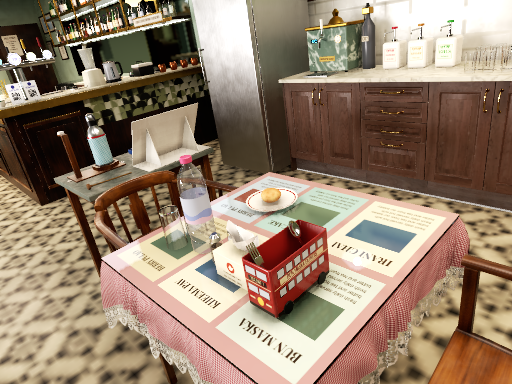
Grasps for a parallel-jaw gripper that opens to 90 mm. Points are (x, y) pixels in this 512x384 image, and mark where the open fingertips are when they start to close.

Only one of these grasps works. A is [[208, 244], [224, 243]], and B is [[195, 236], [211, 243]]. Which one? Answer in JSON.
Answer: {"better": "A", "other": "finger_hits_object"}

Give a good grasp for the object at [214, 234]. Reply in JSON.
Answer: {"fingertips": [[208, 245], [224, 242]]}

